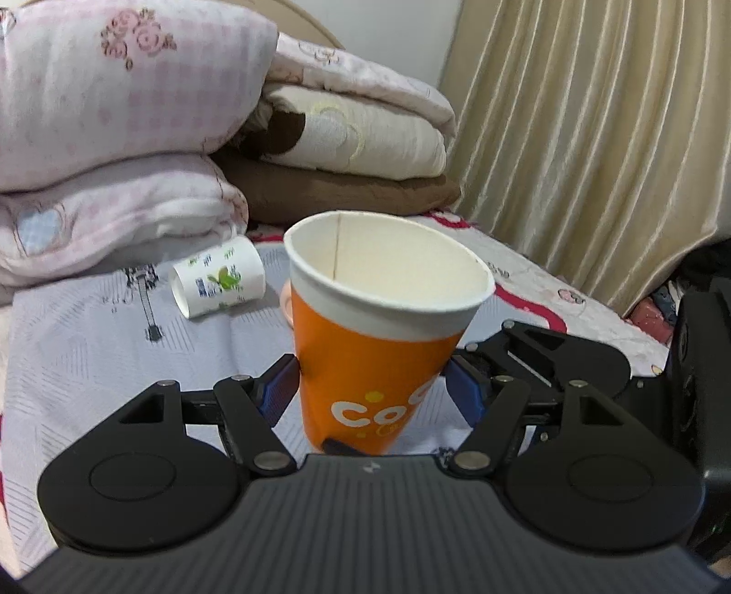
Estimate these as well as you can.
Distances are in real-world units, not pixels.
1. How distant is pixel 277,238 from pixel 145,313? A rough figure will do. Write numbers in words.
Two hundred eighty-four millimetres.
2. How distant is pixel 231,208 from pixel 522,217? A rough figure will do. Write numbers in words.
One thousand thirty-two millimetres.
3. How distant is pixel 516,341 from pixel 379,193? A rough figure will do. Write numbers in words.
Five hundred ninety-one millimetres.
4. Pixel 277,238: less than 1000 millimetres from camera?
Yes.
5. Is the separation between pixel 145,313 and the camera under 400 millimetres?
Yes.
